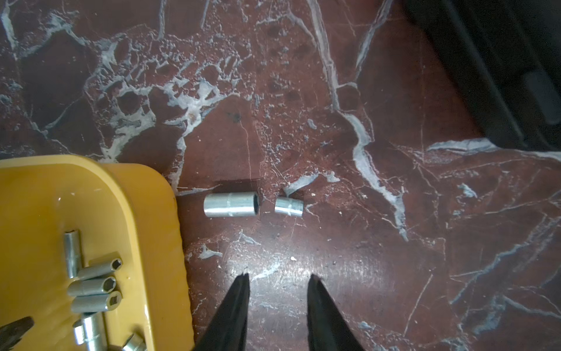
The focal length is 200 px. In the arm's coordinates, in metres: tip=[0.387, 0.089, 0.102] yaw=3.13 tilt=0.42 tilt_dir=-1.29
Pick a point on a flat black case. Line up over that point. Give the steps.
Flat black case: pixel (500, 61)
Where the gripper would land: (289, 224)
Offset right in the picture ≈ 0.122 m
Offset up in the picture ≈ 0.108 m
Picture right, in the arm's axes = (cos(yaw), sin(yaw)) = (cos(3.13), sin(3.13)) = (-1.000, 0.012)
Picture up, in the arm's axes = (-sin(yaw), cos(yaw)) = (-0.012, -1.000)
Move = offset right × picture right + offset up × picture up = 0.122 × (-1.000, 0.012) + 0.108 × (-0.012, -1.000) = (-0.123, -0.107) m
New position = tip + move = (0.387, 0.089) + (-0.123, -0.107) = (0.264, -0.018) m
Distance to move = √((-0.123)² + (-0.107)²) = 0.163 m
Lined up before moving (within 0.02 m)? 0.163 ≥ 0.02, so no
